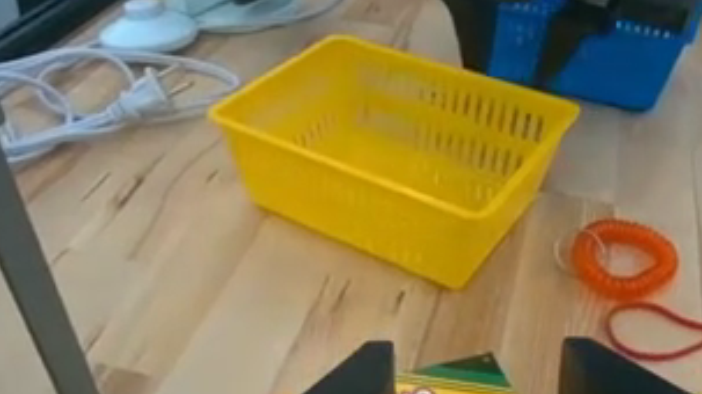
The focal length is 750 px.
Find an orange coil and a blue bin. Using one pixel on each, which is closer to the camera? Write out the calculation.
Orange coil: at (610, 232), depth ≈ 38.6 cm
Blue bin: at (615, 73), depth ≈ 47.8 cm
Compare the depths: 38.6 < 47.8
Closer: orange coil
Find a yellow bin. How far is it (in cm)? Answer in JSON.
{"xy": [395, 149], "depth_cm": 43.9}
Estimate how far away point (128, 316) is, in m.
0.33
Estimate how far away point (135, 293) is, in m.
0.34
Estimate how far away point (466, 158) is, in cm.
42.0
